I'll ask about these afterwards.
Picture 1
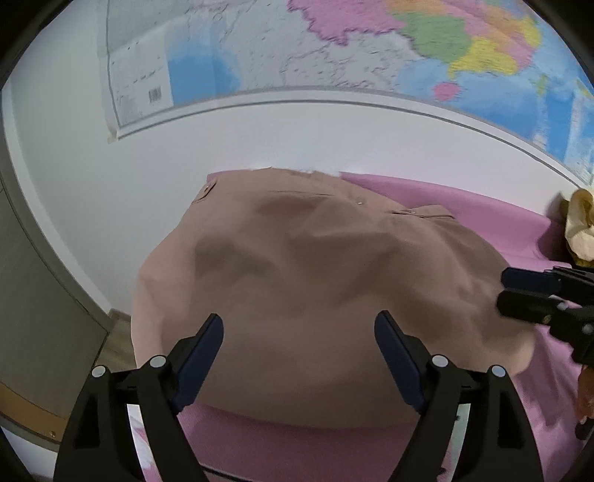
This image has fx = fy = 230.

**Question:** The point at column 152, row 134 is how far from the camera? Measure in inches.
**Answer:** 10.7 inches

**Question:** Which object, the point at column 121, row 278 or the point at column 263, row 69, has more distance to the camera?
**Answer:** The point at column 121, row 278

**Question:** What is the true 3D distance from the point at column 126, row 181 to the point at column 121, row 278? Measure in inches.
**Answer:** 14.7 inches

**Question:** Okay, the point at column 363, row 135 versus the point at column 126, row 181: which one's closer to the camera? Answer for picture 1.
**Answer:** The point at column 363, row 135

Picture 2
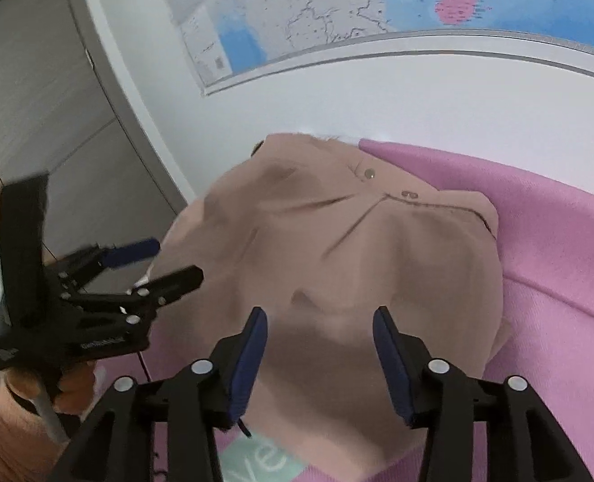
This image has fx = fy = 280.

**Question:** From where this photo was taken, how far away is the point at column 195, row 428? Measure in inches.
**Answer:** 2.1 inches

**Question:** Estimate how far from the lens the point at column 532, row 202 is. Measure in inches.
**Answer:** 6.0 inches

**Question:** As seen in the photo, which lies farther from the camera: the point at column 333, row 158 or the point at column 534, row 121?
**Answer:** The point at column 333, row 158

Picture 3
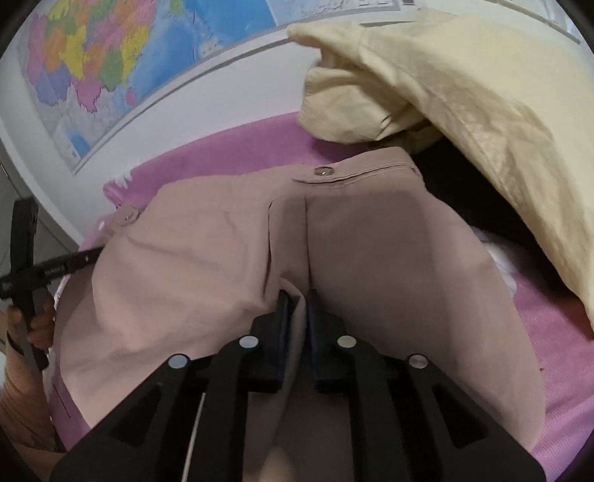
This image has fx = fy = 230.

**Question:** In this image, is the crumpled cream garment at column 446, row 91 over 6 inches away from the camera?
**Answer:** No

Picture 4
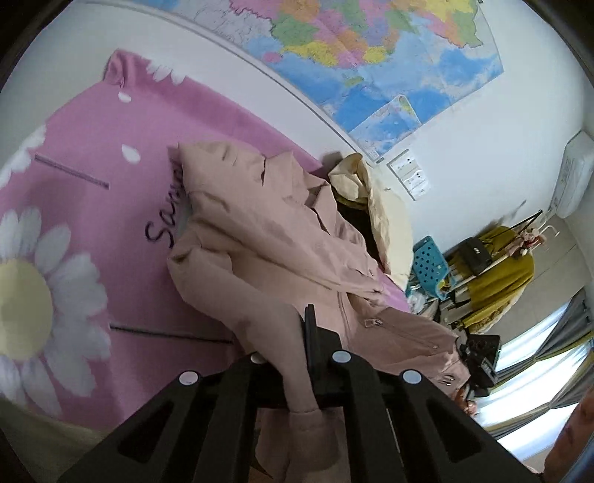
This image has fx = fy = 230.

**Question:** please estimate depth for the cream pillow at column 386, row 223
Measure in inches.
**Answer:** 21.6 inches

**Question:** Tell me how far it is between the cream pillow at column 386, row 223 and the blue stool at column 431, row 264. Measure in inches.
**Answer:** 24.4 inches

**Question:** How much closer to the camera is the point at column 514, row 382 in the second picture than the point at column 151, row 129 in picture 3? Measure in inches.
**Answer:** 11.2 inches

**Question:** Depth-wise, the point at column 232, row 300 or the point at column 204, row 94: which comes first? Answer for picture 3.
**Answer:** The point at column 232, row 300

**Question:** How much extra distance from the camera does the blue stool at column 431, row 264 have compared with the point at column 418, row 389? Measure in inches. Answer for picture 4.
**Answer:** 36.1 inches

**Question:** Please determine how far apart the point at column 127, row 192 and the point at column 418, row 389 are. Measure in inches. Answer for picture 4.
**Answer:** 11.4 inches

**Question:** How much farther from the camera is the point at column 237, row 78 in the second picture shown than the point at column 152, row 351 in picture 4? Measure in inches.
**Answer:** 8.3 inches

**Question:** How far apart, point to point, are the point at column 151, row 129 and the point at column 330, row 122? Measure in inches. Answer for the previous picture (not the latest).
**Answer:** 14.5 inches

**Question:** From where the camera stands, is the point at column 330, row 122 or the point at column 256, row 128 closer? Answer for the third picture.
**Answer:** The point at column 330, row 122

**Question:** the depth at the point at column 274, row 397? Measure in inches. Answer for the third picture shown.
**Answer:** 3.1 inches

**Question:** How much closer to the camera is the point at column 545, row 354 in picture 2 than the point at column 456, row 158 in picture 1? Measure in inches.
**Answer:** 4.7 inches

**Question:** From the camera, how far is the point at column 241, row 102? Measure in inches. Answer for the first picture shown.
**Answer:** 9.4 inches

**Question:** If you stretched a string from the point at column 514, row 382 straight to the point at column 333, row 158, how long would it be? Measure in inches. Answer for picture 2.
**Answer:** 9.5 inches

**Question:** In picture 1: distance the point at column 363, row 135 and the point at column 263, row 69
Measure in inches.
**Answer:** 5.9 inches

